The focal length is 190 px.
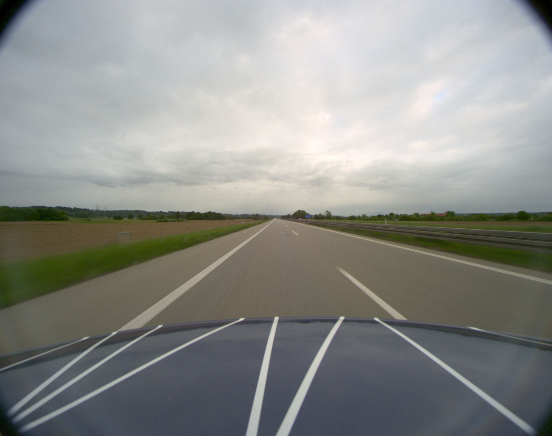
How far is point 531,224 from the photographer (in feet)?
59.7

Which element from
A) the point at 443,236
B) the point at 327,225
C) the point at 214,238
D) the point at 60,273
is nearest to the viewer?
the point at 60,273

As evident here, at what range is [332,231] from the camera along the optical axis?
20.6 m

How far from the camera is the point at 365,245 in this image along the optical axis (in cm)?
1087

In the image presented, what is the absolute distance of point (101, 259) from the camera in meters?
6.51

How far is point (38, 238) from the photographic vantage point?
93.7ft

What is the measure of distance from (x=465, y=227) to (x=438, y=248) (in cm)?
2154

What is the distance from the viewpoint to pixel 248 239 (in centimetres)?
1569

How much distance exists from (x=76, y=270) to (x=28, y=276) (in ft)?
3.57

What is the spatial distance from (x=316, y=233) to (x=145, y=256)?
14831 millimetres

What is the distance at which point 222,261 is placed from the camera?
25.6 feet

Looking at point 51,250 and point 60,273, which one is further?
point 51,250

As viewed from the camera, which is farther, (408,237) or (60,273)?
(408,237)

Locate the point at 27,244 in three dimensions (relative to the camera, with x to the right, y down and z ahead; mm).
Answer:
(-28133, 2742, 21864)

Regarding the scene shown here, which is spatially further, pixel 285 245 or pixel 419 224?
pixel 419 224

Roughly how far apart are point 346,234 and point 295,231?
21.3ft

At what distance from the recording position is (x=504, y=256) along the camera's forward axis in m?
6.59

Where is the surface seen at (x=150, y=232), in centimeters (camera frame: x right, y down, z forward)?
(-2487, 248, 3811)

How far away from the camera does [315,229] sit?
993 inches

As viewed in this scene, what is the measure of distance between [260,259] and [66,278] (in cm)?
563

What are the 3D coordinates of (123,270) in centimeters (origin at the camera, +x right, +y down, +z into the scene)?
(-532, 174, 673)

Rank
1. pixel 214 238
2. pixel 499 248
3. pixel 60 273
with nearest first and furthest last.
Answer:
pixel 60 273 < pixel 499 248 < pixel 214 238

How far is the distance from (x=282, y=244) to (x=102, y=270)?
27.5ft
